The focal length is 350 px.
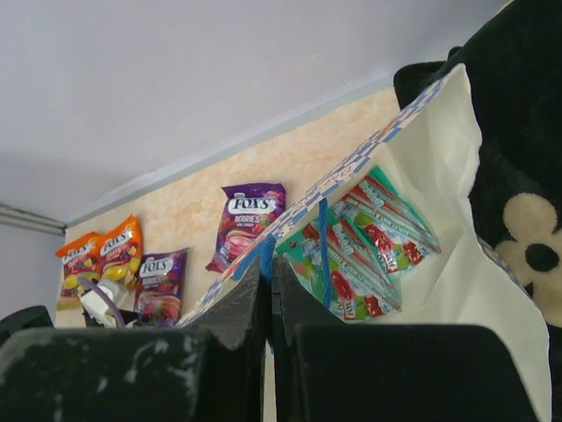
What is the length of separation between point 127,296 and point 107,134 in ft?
1.077

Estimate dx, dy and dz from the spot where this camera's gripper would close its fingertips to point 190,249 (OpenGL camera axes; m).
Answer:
(-0.168, -0.047, -0.510)

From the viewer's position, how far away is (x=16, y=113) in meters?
0.570

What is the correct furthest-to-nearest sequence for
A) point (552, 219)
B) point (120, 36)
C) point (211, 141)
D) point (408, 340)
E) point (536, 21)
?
point (211, 141)
point (120, 36)
point (536, 21)
point (552, 219)
point (408, 340)

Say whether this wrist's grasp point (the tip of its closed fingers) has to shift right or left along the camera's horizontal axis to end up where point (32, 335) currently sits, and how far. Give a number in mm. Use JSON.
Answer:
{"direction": "left", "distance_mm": 21}

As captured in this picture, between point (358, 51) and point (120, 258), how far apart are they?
1.970 ft

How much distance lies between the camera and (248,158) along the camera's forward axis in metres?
0.651

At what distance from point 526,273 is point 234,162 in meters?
0.513

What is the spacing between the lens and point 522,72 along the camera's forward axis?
0.273m

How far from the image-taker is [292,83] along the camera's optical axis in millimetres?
565

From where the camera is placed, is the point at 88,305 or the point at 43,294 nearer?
the point at 88,305

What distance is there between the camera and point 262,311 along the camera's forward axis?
0.085m

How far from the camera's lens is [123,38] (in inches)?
18.16

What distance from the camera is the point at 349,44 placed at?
0.505m

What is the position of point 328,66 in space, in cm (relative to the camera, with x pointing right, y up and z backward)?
(7.6, 23.3, -54.2)

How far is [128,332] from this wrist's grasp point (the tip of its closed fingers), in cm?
11.6

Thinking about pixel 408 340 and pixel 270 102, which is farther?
pixel 270 102

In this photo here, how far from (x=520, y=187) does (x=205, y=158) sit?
22.47 inches

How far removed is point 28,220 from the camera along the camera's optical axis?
34.90 inches

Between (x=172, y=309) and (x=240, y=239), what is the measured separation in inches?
7.47

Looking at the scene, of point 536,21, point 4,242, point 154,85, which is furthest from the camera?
point 4,242

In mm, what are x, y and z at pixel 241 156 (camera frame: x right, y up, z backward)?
(-75, 111, -661)

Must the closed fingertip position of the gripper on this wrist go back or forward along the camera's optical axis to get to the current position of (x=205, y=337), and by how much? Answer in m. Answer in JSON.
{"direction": "back", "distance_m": 0.116}

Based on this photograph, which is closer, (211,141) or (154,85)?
(154,85)

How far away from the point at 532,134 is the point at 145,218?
2.298 feet

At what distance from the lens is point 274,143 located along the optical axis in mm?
629

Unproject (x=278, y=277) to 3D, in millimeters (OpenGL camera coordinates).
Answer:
(-1, -21, -113)
